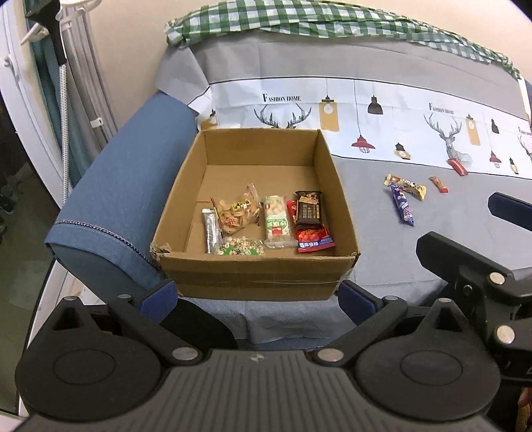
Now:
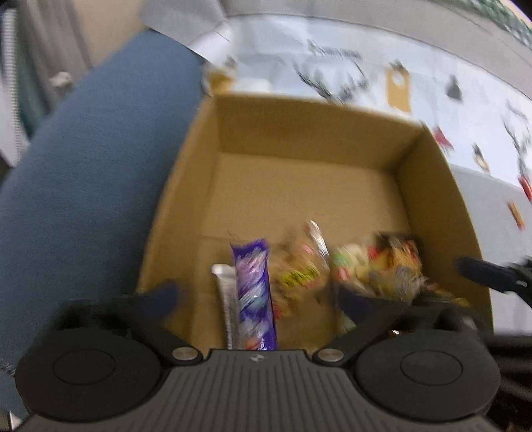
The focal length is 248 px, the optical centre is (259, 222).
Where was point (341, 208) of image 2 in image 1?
[274, 185]
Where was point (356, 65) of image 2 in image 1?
[298, 105]
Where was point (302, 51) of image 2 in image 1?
[259, 102]
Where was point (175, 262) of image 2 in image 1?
[183, 199]
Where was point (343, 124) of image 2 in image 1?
[271, 139]
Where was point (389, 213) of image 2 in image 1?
[305, 185]
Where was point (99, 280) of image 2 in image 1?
[148, 200]
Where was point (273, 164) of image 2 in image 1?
[237, 168]
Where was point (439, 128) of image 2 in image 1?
[362, 137]
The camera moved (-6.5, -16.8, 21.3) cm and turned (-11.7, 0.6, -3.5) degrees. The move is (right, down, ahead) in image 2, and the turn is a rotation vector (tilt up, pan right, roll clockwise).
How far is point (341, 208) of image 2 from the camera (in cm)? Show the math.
Same point in image 1: (274, 185)
Lens distortion: small
With the camera's turn undone = (274, 185) rotated by (11.7, -0.6, 3.5) degrees = (276, 132)
Shift in y = 132 − 208 = -76 px
Pixels from centre = 132 − 222 = -90 px
Depth = (focal length × move down − pixels from centre × move ahead) ÷ shift = (248 × (-16.8) − (-90) × 21.3) ÷ (-76) = (-4166.4 − (-1917)) ÷ (-76) = -2249.4 ÷ (-76) = 29.6 cm
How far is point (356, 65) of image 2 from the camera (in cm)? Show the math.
Same point in image 1: (298, 105)
Lens distortion: too large to triangulate
Estimated depth ≈ 41.6 cm
